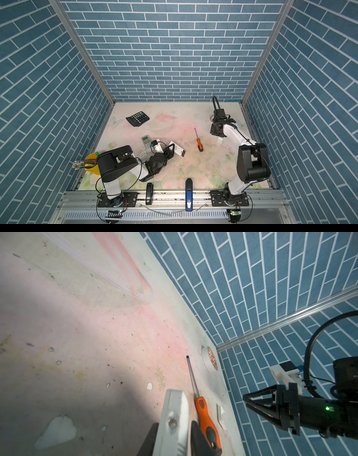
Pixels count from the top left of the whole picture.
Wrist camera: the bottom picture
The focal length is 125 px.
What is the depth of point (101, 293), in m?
0.162
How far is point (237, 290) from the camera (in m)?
0.537
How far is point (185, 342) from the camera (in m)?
0.356
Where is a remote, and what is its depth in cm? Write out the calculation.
Position in the image: (174, 406)
Edges: (160, 422), (188, 425)
Apparent span = sqrt((188 - 160)^2 + (425 - 422)^2) = 28 px
Real span ≈ 1.8 cm
Distance = focal length * real span / apparent span = 125 * 1.8 / 28 = 8.0 cm
